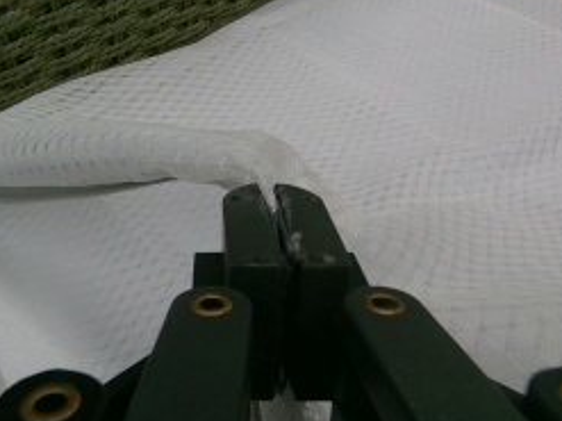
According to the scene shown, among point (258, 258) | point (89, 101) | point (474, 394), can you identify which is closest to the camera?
point (474, 394)

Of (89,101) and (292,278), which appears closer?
(292,278)

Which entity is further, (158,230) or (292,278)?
(158,230)

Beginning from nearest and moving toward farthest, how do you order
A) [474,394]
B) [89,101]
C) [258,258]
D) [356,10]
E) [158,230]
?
[474,394]
[258,258]
[158,230]
[89,101]
[356,10]

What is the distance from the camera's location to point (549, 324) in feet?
0.626

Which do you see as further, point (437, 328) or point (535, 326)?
point (535, 326)

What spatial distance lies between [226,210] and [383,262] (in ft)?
0.390

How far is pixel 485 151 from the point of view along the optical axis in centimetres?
25.3

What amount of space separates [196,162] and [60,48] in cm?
13.3

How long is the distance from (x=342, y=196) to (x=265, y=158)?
3.32 inches

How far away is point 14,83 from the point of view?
23.2cm

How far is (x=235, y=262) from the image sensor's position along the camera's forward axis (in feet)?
0.269

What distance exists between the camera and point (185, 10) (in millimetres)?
291

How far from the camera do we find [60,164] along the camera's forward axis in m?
0.191

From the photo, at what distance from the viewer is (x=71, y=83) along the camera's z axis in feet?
0.837

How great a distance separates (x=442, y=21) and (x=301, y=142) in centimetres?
15.3

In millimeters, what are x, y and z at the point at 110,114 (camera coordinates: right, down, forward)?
(-89, -50, 250)

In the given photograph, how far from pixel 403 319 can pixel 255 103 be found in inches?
8.52

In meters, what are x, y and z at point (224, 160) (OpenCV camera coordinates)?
(-0.018, -0.016, 0.155)

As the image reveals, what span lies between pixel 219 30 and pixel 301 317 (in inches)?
10.70

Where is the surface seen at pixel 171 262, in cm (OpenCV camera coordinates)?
(-4.5, 2.1, 19.8)

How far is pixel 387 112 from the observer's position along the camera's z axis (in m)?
0.271

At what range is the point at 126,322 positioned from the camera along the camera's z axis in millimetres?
181
